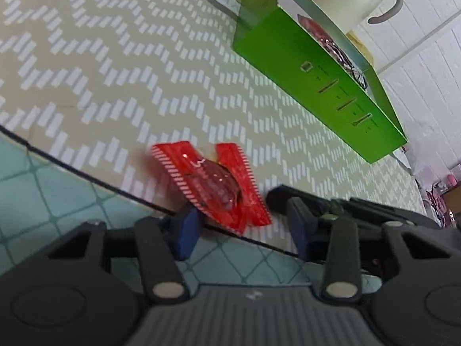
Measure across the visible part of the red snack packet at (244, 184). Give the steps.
Physical size ≈ 6.0 cm
Edges: (224, 143), (264, 225)
Apparent size = √((264 - 224)² + (225 - 143)²) = 91 px
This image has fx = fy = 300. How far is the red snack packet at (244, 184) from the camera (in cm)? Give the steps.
Depth = focal length · physical size / apparent size = 300 · 6.0 / 91 = 19.8 cm
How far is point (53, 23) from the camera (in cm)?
14.8
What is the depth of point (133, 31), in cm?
20.3
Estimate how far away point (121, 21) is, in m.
0.197
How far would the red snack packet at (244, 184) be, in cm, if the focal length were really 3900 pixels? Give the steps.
Depth = focal length · physical size / apparent size = 3900 · 6.0 / 91 = 257.1 cm
